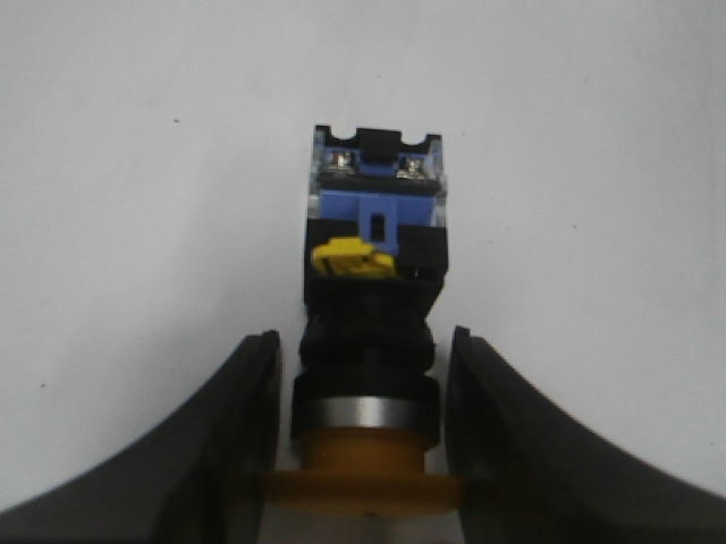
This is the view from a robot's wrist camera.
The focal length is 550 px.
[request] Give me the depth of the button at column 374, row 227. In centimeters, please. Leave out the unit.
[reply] 12.0
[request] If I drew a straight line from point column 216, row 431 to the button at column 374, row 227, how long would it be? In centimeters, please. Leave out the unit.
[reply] 5.6
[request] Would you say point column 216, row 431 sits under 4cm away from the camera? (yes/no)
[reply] No.
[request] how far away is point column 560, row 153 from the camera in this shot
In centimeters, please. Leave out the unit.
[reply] 17.4
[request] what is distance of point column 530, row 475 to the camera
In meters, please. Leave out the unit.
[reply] 0.073
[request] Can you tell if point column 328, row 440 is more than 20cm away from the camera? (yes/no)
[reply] No.
